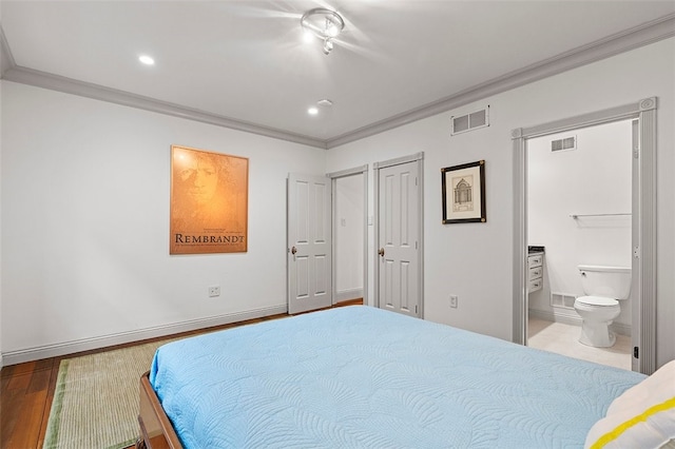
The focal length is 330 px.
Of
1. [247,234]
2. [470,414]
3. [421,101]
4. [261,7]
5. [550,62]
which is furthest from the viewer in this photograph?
[247,234]

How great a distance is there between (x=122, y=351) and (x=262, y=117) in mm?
2942

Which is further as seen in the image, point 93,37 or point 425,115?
point 425,115

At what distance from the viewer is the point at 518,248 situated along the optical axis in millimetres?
2951

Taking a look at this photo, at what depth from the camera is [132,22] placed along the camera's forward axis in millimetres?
2227

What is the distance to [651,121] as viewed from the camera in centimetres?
229

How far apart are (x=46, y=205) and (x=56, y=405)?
70.2 inches

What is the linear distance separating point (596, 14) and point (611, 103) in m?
0.68

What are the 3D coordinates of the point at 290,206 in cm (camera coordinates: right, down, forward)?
(-66, -26, 464)

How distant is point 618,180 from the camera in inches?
147

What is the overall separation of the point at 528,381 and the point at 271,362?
3.26ft

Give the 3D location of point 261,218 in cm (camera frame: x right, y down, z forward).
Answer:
(-103, -8, 442)

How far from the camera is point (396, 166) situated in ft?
13.5

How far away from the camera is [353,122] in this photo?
4.29m

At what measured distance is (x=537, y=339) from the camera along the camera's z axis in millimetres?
3531

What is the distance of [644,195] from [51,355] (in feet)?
16.4

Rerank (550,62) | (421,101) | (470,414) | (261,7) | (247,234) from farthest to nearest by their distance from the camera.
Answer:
(247,234)
(421,101)
(550,62)
(261,7)
(470,414)

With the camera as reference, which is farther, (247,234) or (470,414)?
(247,234)

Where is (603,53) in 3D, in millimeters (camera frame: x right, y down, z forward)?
(2020, -1300, 2488)

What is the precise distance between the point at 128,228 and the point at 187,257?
0.68 meters

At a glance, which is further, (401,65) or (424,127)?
(424,127)

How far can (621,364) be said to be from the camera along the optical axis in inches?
115

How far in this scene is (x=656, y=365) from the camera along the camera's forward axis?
7.43 ft
